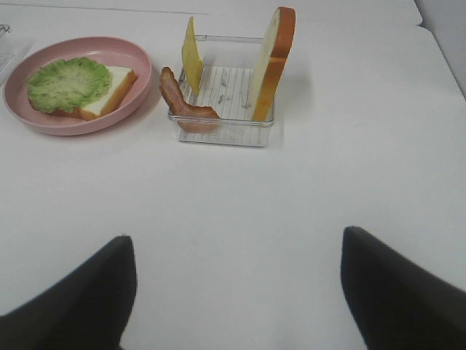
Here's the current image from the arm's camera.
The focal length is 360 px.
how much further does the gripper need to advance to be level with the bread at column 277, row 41 33.2 cm
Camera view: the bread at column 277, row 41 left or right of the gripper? right
